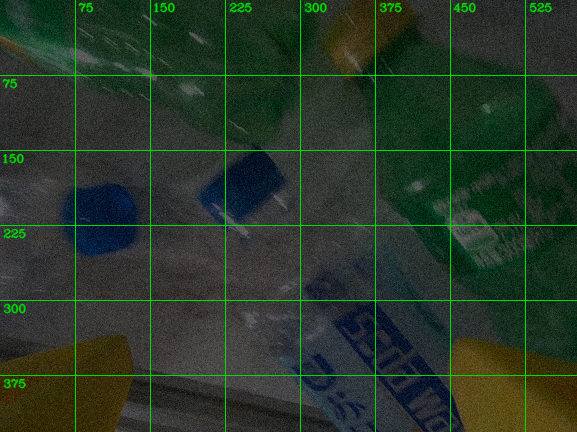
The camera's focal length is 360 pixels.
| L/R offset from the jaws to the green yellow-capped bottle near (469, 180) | 5.1 cm right |
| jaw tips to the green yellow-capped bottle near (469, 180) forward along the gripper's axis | 2.8 cm |
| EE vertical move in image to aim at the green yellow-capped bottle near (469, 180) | up |
